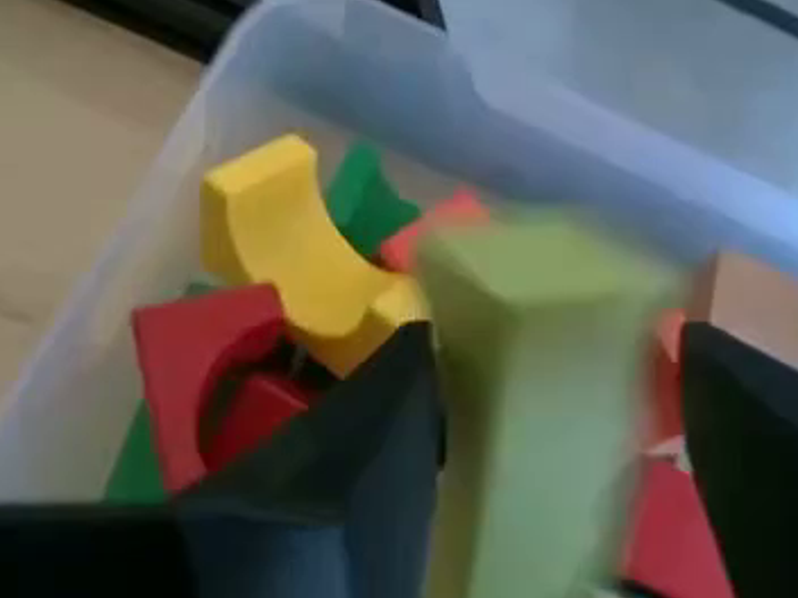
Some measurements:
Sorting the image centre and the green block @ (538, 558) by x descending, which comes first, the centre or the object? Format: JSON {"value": "the object"}
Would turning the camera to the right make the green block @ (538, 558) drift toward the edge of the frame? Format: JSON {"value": "no"}
